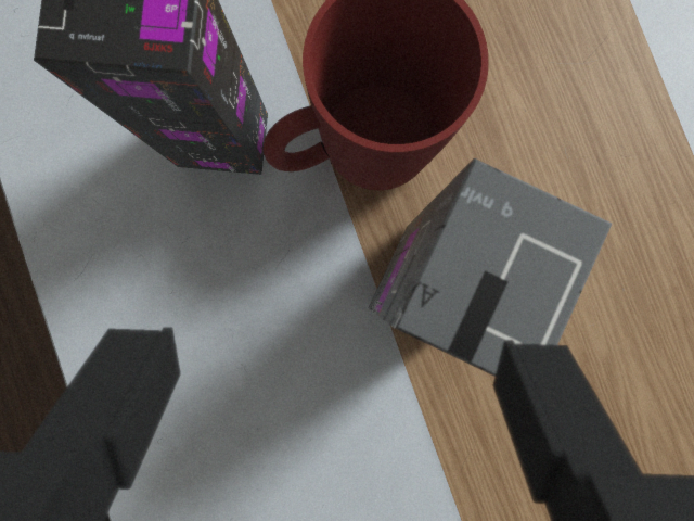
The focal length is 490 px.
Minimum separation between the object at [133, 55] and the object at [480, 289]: 4in
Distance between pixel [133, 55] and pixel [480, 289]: 5in
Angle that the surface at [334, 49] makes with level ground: 87°
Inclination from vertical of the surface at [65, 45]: 90°
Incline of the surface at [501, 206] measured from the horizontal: 0°
